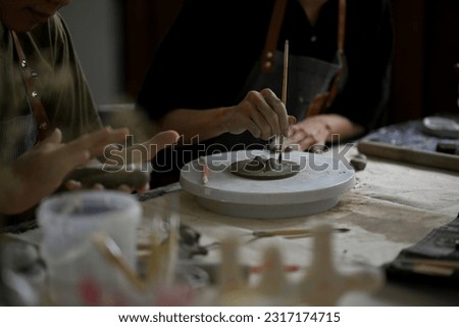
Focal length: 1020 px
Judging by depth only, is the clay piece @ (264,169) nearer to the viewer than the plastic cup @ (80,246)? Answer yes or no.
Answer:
no
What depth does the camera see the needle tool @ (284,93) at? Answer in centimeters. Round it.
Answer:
156
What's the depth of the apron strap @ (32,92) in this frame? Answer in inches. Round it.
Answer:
63
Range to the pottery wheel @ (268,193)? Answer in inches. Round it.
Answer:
54
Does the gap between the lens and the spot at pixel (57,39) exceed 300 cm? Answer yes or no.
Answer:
no
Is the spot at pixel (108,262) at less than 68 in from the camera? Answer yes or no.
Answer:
yes
